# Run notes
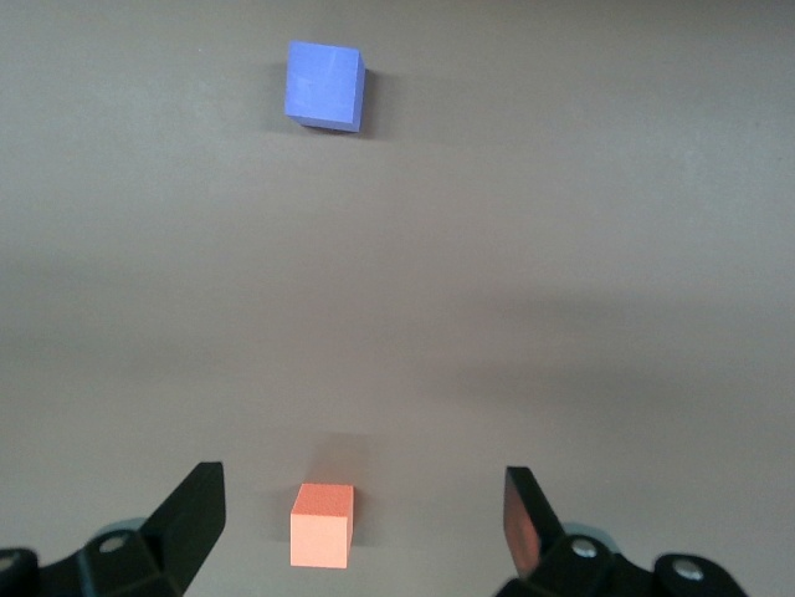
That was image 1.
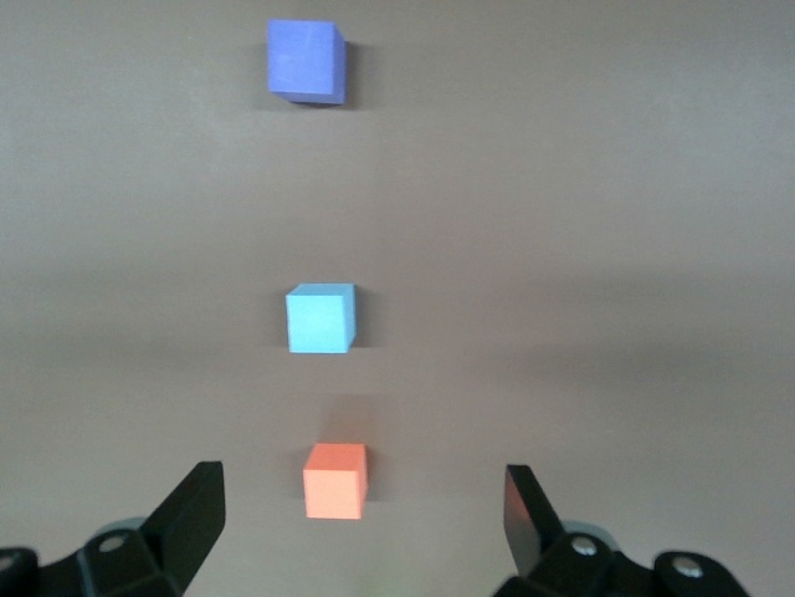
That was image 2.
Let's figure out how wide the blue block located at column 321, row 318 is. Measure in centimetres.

7 cm

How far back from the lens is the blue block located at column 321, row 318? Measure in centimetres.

48 cm

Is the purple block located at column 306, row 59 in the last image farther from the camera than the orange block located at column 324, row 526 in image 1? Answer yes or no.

no

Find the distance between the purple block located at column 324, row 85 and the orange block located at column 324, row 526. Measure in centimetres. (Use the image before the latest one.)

43 cm

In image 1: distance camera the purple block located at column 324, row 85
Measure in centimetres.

41 cm

